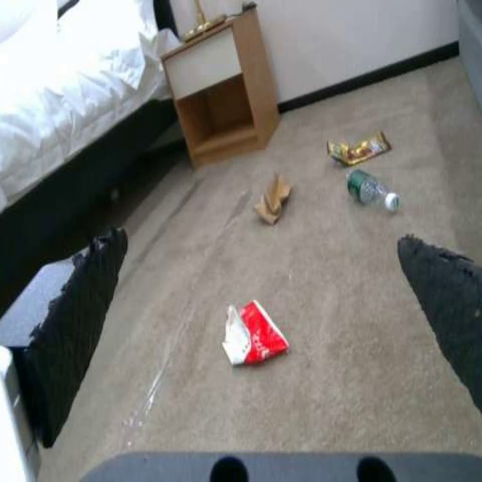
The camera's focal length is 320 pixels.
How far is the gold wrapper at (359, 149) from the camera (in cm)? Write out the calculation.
True span ≈ 19.7 cm
Endpoints: (329, 155), (389, 144)
Apparent span = √((389 − 329)² + (155 − 144)²) = 61 px
Distance from the camera = focal length × true span ÷ apparent span = 320 × 19.7 ÷ 61 = 103.3 cm
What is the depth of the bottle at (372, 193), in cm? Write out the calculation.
True span ≈ 15.0 cm
Endpoints: (347, 178), (397, 208)
Apparent span = √((397 − 347)² + (208 − 178)²) = 58 px
Distance from the camera = focal length × true span ÷ apparent span = 320 × 15.0 ÷ 58 = 82.8 cm
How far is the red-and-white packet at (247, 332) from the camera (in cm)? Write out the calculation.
True span ≈ 11.6 cm
Endpoints: (222, 344), (272, 322)
Apparent span = √((272 − 222)² + (344 − 322)²) = 55 px
Distance from the camera = focal length × true span ÷ apparent span = 320 × 11.6 ÷ 55 = 67.5 cm
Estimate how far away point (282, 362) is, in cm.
62.3
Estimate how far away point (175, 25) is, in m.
1.827
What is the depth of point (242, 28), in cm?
143.1
